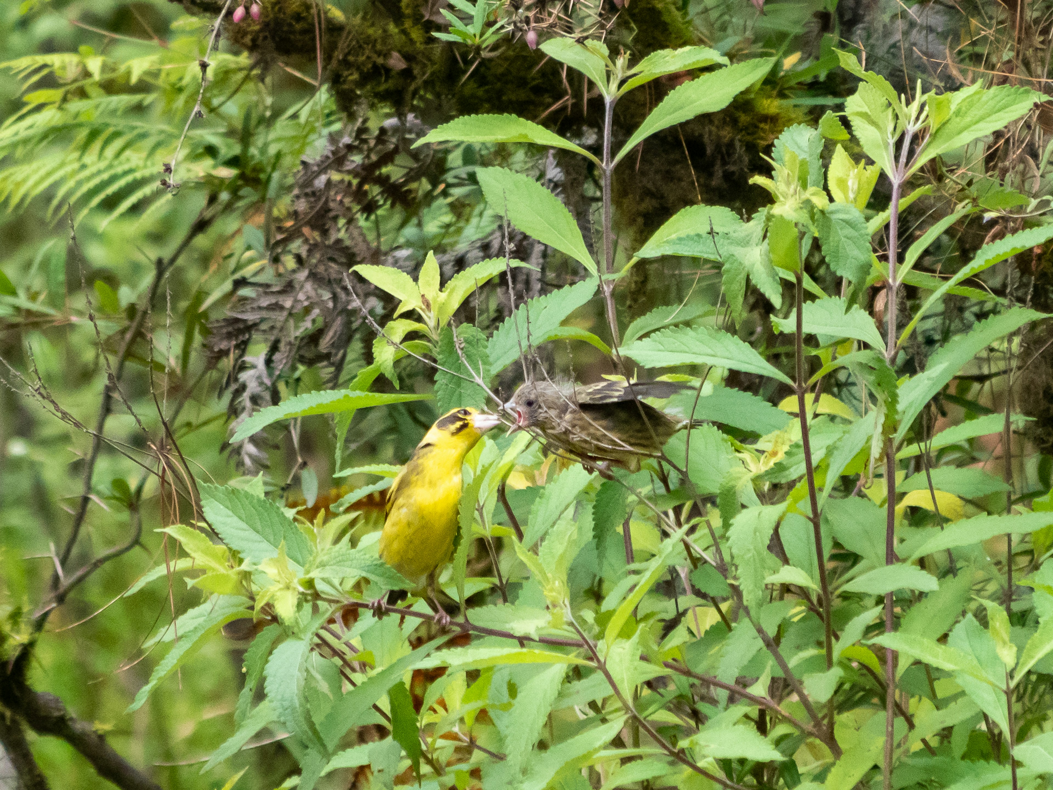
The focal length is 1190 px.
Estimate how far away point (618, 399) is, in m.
0.60
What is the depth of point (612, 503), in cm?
58.7
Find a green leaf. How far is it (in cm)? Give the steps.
Pixel: (317, 407)
Opposite edges: (239, 426), (429, 396)
Apparent size = sqrt((429 - 239)**2 + (426 - 396)**2) = 192 px
Physical size ~ 9.2 cm
Depth = focal length * physical size / apparent size = 1190 * 9.2 / 192 = 57.0 cm
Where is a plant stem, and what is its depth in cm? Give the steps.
Pixel: (810, 469)
Opposite edges: (797, 273), (829, 668)
Apparent size = sqrt((829 - 797)**2 + (668 - 273)**2) = 396 px
Physical size ~ 17.3 cm
Depth = focal length * physical size / apparent size = 1190 * 17.3 / 396 = 52.0 cm
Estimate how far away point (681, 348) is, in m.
0.54
